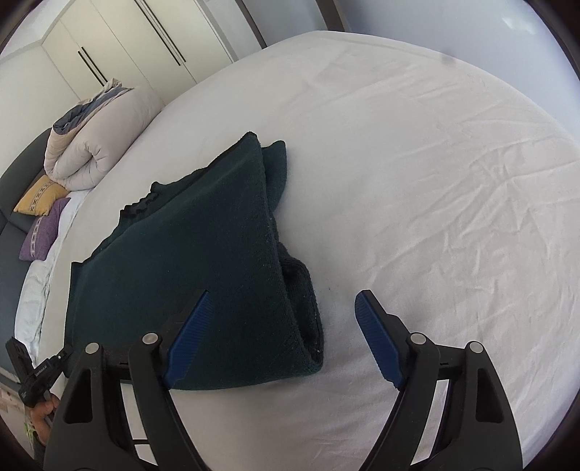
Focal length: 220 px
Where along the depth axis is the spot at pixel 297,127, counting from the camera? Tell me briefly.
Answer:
Roughly 34.2 centimetres.
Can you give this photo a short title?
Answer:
Dark cloth on a bed
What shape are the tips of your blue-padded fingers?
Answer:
The blue-padded tips are rounded at their ends.
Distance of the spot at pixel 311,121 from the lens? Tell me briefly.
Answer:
33.6 centimetres.
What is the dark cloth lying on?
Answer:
The dark cloth is lying on a white sheet on the bed.
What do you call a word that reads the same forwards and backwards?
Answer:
A word that reads the same both ways is called a palindrome.
